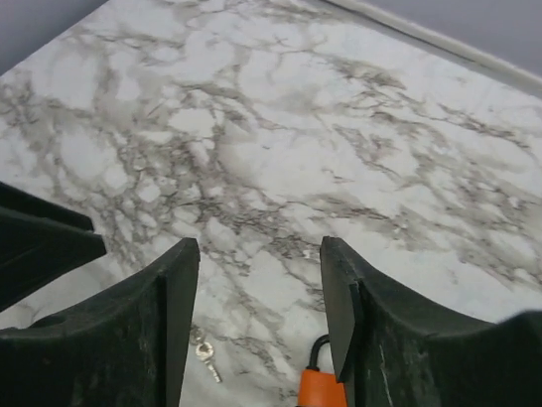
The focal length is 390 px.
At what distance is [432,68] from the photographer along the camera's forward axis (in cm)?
45.8

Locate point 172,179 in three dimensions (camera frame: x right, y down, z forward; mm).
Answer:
(-102, -25, 405)

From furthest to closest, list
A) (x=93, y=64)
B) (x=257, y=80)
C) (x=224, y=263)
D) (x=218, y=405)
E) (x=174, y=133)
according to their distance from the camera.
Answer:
(x=93, y=64), (x=257, y=80), (x=174, y=133), (x=224, y=263), (x=218, y=405)

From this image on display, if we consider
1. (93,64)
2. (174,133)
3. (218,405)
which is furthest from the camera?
(93,64)

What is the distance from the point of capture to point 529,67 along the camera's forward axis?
0.447m

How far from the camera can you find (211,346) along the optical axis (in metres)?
0.322

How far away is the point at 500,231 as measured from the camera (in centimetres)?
35.3

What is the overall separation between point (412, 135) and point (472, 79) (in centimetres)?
11.5

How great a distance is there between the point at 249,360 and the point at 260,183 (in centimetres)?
16.7

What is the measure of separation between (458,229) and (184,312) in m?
0.305

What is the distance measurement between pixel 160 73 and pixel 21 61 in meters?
0.223

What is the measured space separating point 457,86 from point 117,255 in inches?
16.08

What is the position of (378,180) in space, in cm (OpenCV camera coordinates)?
(10.8, -2.3, 38.8)

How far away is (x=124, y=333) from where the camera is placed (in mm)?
77

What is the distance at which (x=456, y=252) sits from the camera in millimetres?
346

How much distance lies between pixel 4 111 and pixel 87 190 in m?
0.175

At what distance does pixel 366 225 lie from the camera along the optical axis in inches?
14.36

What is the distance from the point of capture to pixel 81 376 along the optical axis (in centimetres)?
6.0

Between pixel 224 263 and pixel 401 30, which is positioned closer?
pixel 224 263

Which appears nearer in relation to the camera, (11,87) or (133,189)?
(133,189)

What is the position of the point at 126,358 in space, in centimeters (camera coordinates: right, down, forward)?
(-2.9, 3.1, 7.8)

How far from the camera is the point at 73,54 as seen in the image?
1.678ft

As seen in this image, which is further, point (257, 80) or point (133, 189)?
point (257, 80)
